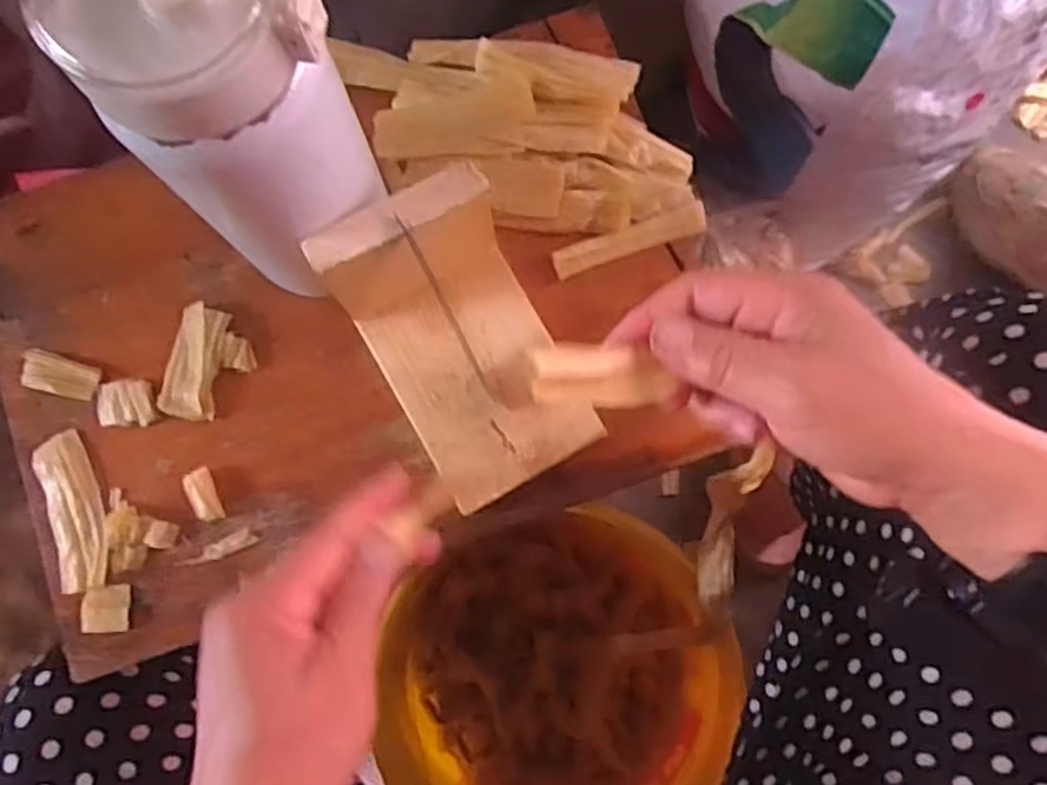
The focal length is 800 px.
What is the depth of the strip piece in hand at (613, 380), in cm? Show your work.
Opposite edges: (529, 374), (677, 382)
Physical size ≈ 5.4 cm
Apparent size = √((677 - 529)² + (382 - 374)²) = 148 px
Depth = focal length × physical size / apparent size = 800 × 5.4 / 148 = 29.2 cm
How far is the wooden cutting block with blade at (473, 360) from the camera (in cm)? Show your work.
Opposite edges: (387, 196), (539, 474)
Physical size ≈ 13.7 cm
Apparent size = √((539 - 387)² + (474 - 196)²) = 317 px
Depth = focal length × physical size / apparent size = 800 × 13.7 / 317 = 34.6 cm
